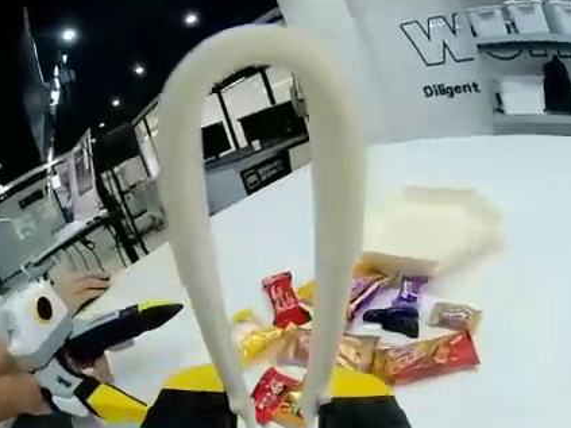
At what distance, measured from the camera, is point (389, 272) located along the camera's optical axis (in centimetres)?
28.0

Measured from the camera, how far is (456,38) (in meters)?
1.785

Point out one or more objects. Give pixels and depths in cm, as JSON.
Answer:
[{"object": "snacks", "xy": [363, 338], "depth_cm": 21.0}]

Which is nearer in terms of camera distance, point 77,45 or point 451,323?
point 451,323

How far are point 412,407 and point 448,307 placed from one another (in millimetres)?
99

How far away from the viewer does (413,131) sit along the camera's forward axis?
2423 millimetres

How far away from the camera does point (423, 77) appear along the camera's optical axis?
84.69 inches

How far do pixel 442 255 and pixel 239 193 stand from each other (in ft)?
6.912

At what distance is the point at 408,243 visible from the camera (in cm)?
33.1

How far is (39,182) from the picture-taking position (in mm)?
3834

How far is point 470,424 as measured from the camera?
112 millimetres

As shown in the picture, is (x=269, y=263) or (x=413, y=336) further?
(x=269, y=263)

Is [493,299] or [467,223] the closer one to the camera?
[493,299]

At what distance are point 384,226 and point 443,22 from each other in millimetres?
2550

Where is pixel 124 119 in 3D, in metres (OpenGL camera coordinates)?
(-3.160, 1.960, -4.815)

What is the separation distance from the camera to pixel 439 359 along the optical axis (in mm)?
159

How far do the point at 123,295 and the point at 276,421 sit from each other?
40.7 cm

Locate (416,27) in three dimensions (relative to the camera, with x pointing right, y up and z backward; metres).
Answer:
(1.187, 1.698, -1.961)
